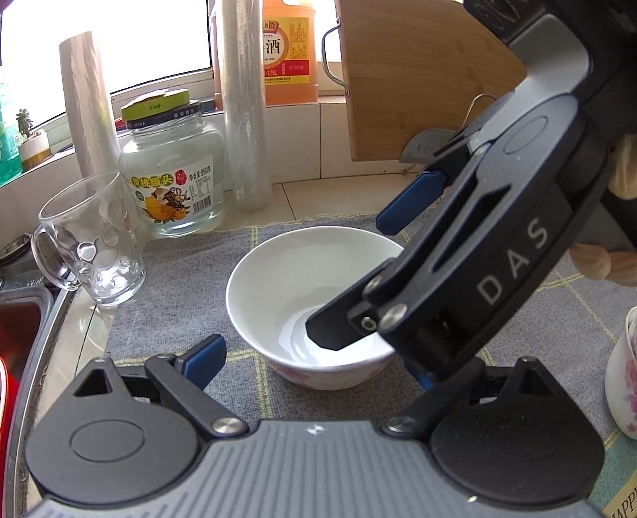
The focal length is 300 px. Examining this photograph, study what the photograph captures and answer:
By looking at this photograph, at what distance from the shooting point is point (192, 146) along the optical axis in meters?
0.251

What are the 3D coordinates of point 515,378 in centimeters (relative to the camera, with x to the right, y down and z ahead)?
(6.2, 3.4, 7.2)

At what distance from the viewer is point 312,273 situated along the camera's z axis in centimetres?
20.2

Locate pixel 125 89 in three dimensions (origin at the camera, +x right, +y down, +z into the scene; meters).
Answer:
(-0.319, -0.300, 0.355)

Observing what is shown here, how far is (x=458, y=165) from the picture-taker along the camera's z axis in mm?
139

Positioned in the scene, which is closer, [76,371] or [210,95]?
[76,371]

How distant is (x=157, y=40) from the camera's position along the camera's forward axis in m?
0.335

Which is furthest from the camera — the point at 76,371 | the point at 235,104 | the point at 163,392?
the point at 235,104

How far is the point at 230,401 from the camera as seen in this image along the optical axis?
155 millimetres

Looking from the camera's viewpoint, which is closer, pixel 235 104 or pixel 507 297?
pixel 507 297

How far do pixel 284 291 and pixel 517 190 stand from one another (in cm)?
16.1

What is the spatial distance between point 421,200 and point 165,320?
19.9 cm

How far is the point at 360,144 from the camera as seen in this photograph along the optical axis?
0.995 feet

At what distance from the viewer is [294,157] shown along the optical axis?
0.381 metres

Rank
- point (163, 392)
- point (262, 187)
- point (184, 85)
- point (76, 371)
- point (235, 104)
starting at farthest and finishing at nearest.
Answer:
1. point (184, 85)
2. point (262, 187)
3. point (235, 104)
4. point (76, 371)
5. point (163, 392)

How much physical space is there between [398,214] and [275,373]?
12.3 centimetres

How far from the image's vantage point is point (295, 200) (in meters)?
0.356

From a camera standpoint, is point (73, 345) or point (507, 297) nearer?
point (507, 297)

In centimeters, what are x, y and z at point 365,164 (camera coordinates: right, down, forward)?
(7.3, -15.0, 40.9)

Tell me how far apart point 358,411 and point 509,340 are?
12.8 centimetres

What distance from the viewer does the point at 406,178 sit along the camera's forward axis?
41.2cm

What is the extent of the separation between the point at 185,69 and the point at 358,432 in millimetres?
543

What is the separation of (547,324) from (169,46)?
0.631 m
